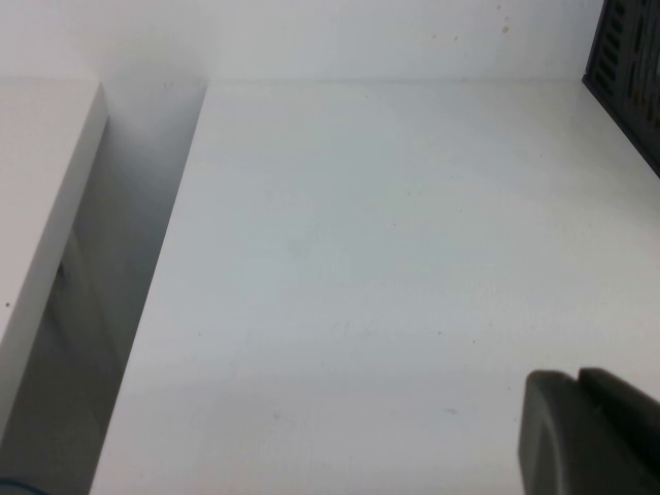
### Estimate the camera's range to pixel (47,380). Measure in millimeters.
~679 mm

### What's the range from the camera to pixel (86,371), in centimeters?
~71.9 cm

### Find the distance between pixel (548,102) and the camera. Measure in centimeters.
~54.6 cm

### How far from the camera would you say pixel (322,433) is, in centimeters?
~27.8 cm

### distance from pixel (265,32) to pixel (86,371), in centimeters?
~43.4 cm

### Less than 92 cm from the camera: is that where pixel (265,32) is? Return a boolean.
True

